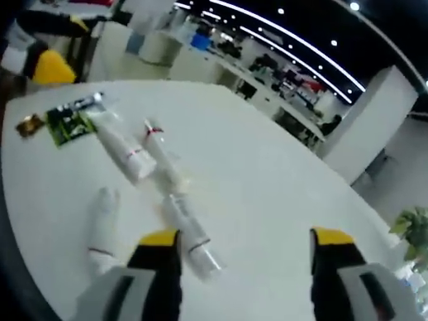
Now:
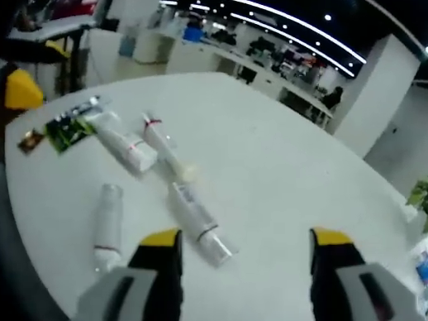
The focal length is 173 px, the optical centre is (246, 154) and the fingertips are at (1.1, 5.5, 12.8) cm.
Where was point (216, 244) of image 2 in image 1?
[207, 258]
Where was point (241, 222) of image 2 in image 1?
[230, 239]
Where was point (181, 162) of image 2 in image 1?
[179, 174]
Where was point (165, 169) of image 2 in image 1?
[163, 179]
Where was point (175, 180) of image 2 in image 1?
[172, 191]
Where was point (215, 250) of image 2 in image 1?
[205, 263]
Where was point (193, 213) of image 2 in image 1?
[187, 226]
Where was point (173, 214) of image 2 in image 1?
[168, 224]
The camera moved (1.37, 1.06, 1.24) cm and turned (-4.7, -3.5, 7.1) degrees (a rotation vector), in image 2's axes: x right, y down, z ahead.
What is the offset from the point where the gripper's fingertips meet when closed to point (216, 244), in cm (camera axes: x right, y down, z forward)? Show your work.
Match in image 1: (207, 258)
Lens distortion: large, but it has little effect on this depth
With the camera's turn undone = (207, 258) rotated by (4.7, 3.5, -7.1) degrees = (231, 242)
Disparity in x = 231 - 216 = 15 px
Pixels from centre = 231 - 246 = -15 px
Depth = (focal length × move right - pixels from centre × move ahead) / disparity = (173 × 1.37 - (-15) × 1.24) / 15 = (237.01 - (-18.6)) / 15 = 255.61 / 15 = 17.0 cm
Right of the camera ≈ -3.3 cm
Down from the camera ≈ 9.8 cm
From the fingertips = (right, down, depth) - fingertips = (-3.3, 9.8, 17.0) - (1.1, 5.5, 12.8) = (-4.4, 4.3, 4.2) cm
Would closing now pinch that exact spot? no
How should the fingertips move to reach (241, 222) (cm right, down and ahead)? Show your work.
Match in image 1: (230, 239)
Lens distortion: small
With the camera's turn undone = (230, 239) rotated by (4.7, 3.5, -7.1) degrees = (250, 223)
Disparity in x = 250 - 241 = 9 px, too small to triangulate
Estimated depth ≈ 24.4 cm
Right of the camera ≈ -0.7 cm
Down from the camera ≈ 10.2 cm
From the fingertips = (right, down, depth) - fingertips = (-0.7, 10.2, 24.4) - (1.1, 5.5, 12.8) = (-1.8, 4.7, 11.6) cm
Would closing now pinch that exact spot? no
